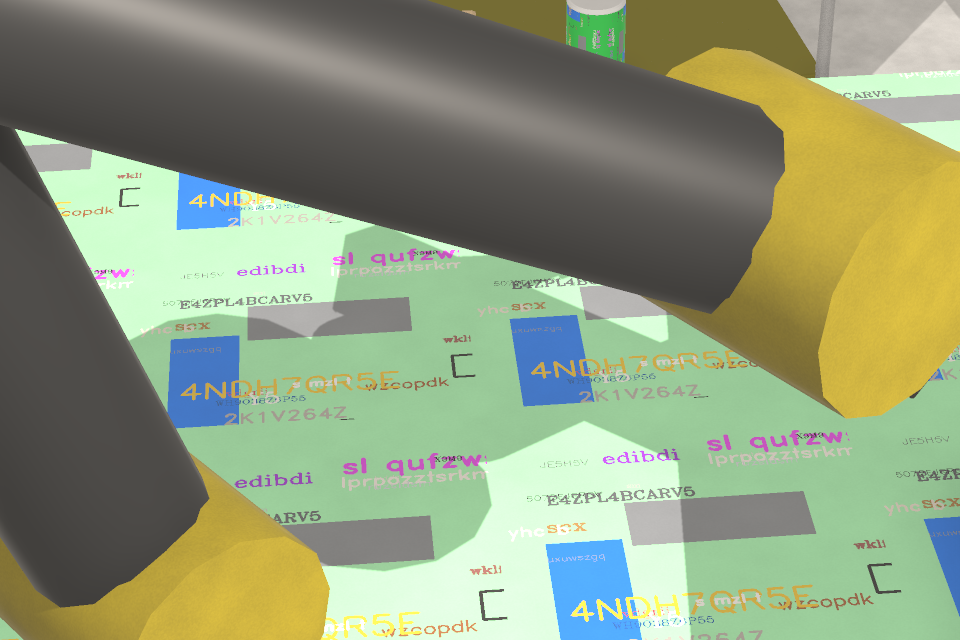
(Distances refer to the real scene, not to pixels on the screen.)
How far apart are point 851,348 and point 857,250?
0.034 m

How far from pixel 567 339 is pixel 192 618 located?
343mm

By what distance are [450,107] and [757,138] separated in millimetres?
97

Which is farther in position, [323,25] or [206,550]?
[206,550]

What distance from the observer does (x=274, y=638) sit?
28.00 inches

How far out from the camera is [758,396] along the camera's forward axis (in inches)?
37.51

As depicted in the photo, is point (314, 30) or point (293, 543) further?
point (293, 543)

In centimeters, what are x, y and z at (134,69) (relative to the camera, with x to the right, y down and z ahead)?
(-8.4, -6.1, 54.0)

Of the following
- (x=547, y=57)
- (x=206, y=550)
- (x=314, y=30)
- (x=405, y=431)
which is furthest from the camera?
(x=405, y=431)

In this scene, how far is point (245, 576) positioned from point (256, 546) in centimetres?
1.1

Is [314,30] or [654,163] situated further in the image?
[654,163]

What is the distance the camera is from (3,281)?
0.587m

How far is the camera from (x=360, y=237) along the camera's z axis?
105.5 cm

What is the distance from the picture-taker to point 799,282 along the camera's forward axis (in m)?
0.609

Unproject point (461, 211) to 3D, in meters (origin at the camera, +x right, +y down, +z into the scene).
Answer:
(-0.005, -0.029, 0.589)

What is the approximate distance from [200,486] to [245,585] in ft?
0.111

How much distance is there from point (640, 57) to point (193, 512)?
2.239 metres

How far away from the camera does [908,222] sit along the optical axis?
612 mm

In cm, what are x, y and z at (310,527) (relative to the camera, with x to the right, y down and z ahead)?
(-6.8, 8.3, 88.9)

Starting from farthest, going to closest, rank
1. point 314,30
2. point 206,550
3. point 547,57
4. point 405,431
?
point 405,431, point 206,550, point 547,57, point 314,30

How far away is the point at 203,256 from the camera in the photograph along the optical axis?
104.4 cm

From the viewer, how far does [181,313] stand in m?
1.008

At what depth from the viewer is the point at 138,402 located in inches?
25.62
